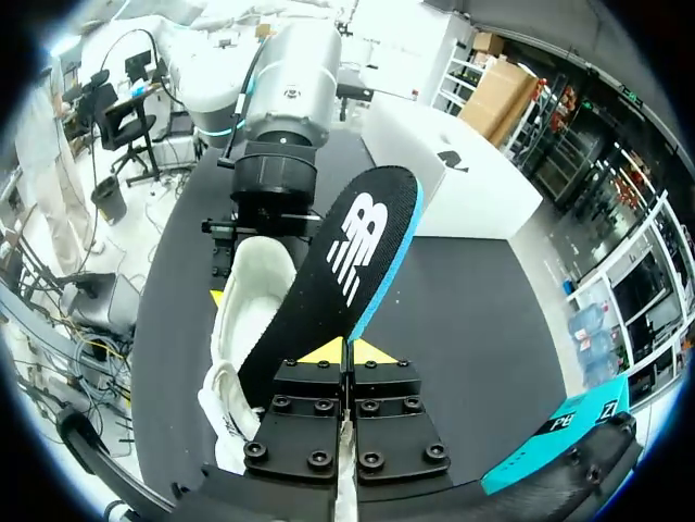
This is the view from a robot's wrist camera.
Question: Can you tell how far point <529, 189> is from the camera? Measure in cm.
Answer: approx. 37.5 cm

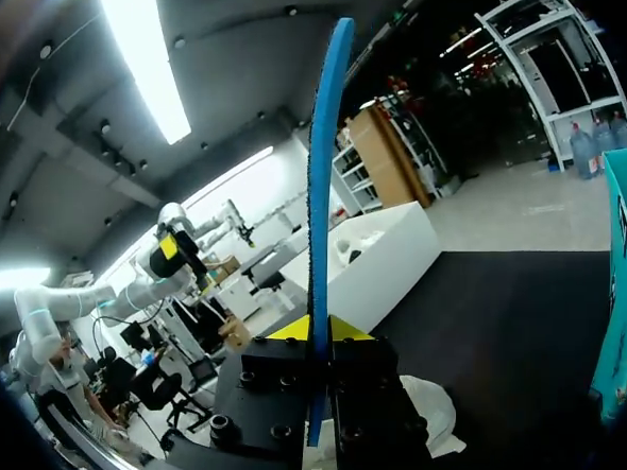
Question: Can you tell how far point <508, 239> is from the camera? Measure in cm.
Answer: approx. 127.2 cm

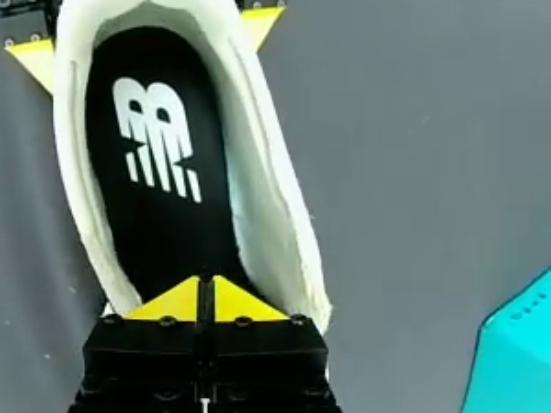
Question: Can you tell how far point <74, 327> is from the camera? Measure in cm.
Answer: approx. 20.3 cm

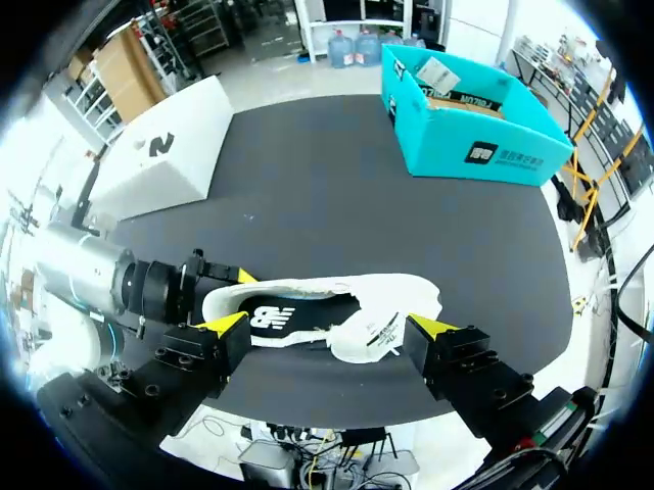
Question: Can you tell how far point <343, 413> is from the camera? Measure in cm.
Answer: approx. 23.9 cm

